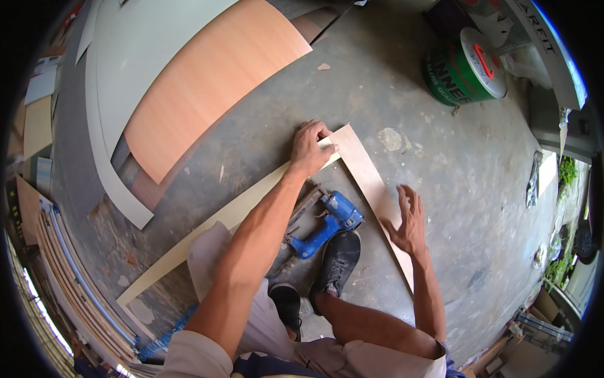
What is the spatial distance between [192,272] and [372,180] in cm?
45.8

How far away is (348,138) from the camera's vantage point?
0.445 metres

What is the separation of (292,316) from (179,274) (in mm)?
423

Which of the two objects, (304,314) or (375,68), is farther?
(304,314)

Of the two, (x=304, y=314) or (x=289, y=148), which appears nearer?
(x=289, y=148)

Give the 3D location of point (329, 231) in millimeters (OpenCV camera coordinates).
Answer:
(69, 105, 477)

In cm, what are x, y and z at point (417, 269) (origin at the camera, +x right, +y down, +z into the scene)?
(26.3, 17.9, 36.3)

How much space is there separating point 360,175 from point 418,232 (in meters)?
0.198

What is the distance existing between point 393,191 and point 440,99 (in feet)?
1.047

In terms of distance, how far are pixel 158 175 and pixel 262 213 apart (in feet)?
1.158

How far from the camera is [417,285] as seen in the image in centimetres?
35.1

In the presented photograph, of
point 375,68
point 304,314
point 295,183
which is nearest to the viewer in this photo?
point 295,183

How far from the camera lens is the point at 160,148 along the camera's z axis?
40.5 cm

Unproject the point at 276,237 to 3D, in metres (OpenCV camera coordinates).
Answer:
(-0.042, 0.080, 0.318)

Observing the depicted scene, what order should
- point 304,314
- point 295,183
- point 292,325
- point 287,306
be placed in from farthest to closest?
point 304,314 > point 287,306 > point 292,325 > point 295,183

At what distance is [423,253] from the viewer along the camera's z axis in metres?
0.368

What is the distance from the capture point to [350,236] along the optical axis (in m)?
0.488

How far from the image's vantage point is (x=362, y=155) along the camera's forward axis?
453mm

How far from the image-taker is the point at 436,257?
0.528 meters

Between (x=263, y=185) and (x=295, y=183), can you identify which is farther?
(x=263, y=185)

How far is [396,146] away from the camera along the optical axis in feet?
1.515

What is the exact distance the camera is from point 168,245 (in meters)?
0.542

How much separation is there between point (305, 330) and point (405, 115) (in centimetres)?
78.5
